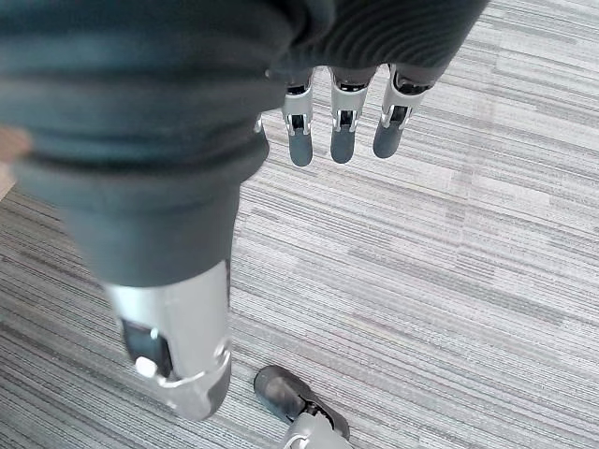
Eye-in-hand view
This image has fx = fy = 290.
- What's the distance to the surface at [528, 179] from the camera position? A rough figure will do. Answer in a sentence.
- The surface at [528, 179] sits about 23 inches away.
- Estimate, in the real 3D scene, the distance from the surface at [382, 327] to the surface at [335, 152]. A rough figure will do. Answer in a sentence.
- The distance is about 16 inches.
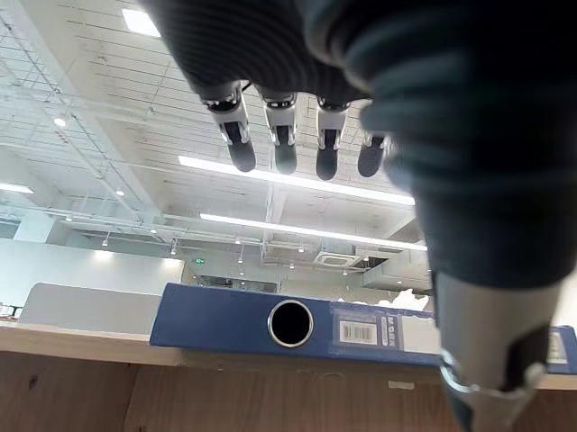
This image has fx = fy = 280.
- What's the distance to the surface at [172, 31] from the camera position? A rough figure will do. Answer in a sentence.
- The surface at [172, 31] sits about 3 inches away.
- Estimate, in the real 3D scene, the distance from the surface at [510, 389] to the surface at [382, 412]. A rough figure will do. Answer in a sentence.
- The distance is about 18 inches.
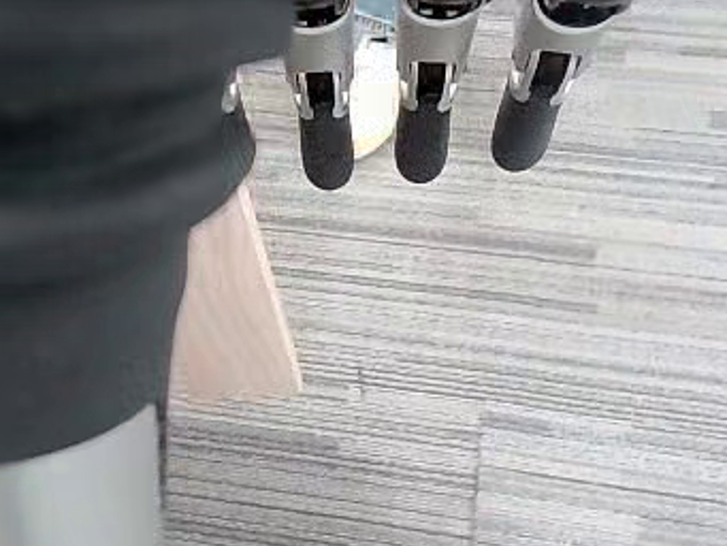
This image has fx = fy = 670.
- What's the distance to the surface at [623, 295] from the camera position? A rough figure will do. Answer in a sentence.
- The surface at [623, 295] sits about 25 inches away.
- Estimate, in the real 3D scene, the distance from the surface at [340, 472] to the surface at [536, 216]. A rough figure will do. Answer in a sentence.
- The distance is about 13 inches.
